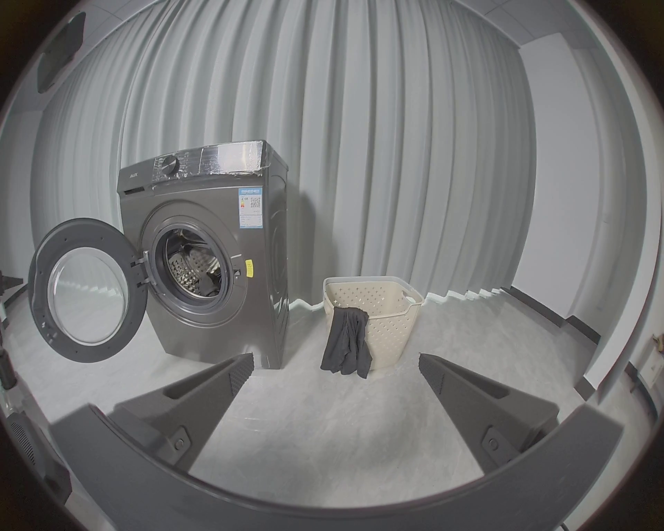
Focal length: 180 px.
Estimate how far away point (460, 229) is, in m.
1.131
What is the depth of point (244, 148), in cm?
39.4
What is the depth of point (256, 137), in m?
0.811
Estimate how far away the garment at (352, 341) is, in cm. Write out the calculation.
Actual size: about 13.8 cm
Edges: (328, 336), (367, 345)
Size in pixels = sqrt((367 - 328)^2 + (345 - 336)^2) = 40 px
Depth = focal length * actual size / size in pixels = 180 * 13.8 / 40 = 62.1 cm
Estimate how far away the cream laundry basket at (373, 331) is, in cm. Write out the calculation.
Actual size: about 42.1 cm
Edges: (372, 277), (374, 369)
Size in pixels = sqrt((374 - 372)^2 + (369 - 277)^2) = 92 px
Depth = focal length * actual size / size in pixels = 180 * 42.1 / 92 = 82.4 cm
